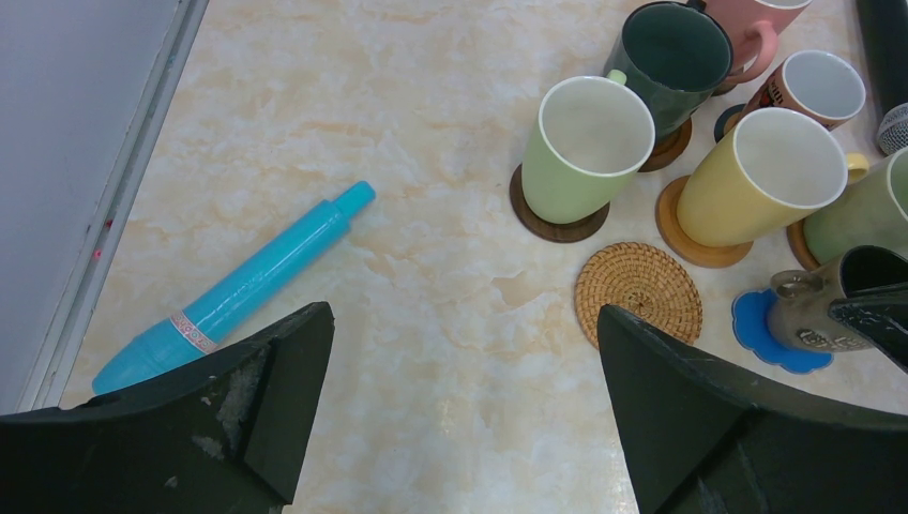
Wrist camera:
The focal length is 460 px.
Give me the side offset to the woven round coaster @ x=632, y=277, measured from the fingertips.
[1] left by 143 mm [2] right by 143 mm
[2] right by 143 mm
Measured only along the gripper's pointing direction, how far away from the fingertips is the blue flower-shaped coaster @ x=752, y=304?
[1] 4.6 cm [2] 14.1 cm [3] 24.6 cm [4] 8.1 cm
[2] 14.1 cm
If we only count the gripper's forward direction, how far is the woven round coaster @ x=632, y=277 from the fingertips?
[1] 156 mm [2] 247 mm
[1] 156 mm
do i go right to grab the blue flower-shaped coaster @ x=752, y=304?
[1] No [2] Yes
[2] Yes
